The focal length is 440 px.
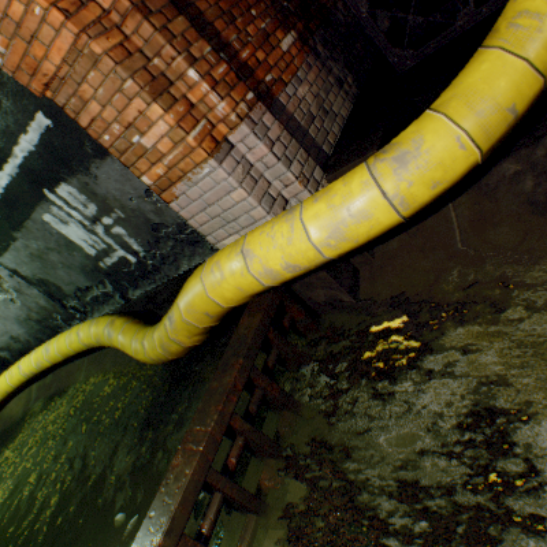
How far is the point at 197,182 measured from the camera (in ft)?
9.81

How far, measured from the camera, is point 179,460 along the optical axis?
2575mm

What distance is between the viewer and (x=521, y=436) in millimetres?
2091

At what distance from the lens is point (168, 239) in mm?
4856

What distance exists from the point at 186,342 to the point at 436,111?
109 inches

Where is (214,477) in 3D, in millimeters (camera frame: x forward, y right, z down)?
(2511, -299, 1047)

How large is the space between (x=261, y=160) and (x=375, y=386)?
165 centimetres

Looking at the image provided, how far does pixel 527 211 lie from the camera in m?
2.43

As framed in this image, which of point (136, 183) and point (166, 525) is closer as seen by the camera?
point (166, 525)

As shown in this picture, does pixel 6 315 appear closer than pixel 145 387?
No

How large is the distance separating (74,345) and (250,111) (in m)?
5.15

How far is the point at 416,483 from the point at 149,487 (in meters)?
2.66

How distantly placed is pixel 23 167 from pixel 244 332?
11.0ft

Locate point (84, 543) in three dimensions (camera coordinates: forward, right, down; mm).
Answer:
(4347, -1633, 2310)

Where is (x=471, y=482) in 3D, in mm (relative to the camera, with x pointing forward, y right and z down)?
(2106, 912, 933)

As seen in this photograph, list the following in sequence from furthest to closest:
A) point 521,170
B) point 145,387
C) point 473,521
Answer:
point 145,387
point 521,170
point 473,521

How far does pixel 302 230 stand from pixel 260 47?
6.00 feet

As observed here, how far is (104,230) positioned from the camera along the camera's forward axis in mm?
5142

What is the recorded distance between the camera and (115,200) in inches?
183

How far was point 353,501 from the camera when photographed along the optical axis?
2.52m

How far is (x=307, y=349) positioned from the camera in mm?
3335

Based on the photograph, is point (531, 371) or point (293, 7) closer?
point (531, 371)

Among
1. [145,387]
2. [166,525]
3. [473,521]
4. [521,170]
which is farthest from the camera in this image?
[145,387]
